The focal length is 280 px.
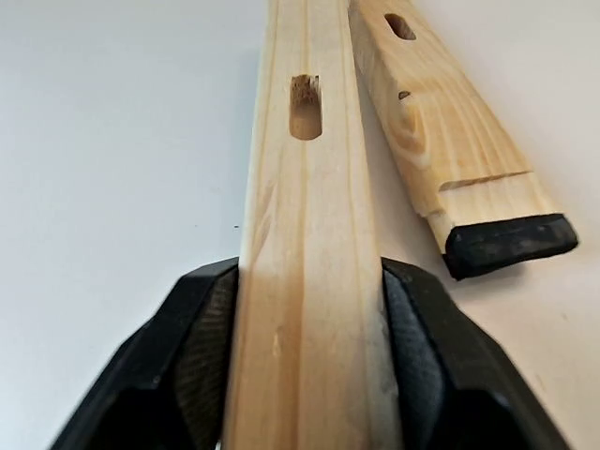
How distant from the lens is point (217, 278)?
0.071 meters

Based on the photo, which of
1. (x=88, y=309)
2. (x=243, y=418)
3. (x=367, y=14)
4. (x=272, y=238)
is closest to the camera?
(x=243, y=418)

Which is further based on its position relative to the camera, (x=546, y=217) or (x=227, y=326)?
(x=546, y=217)

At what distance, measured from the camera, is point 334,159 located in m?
0.096

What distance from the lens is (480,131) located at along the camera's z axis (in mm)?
113

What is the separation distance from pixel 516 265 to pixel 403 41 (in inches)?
4.67

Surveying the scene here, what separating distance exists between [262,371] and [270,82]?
0.351 feet

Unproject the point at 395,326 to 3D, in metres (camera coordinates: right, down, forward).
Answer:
(0.022, 0.020, 0.071)

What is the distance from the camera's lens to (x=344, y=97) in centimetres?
10.8

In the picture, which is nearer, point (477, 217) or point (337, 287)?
point (337, 287)

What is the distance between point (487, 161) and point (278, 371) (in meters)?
0.104

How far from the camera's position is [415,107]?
12.0 cm

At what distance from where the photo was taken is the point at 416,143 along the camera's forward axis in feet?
0.371

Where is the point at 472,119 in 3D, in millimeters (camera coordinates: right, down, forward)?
(68, -52, 116)

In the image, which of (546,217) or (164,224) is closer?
(546,217)

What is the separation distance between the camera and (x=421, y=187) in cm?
10.9

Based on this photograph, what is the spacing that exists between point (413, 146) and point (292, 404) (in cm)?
10.2

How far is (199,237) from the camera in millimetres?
118

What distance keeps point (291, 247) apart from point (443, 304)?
42 millimetres

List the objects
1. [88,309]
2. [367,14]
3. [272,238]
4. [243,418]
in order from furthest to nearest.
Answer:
[367,14] → [88,309] → [272,238] → [243,418]

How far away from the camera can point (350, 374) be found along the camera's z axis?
6.7 centimetres

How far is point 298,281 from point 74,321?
8.8 cm

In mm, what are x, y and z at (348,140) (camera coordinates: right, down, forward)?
(15, -37, 99)
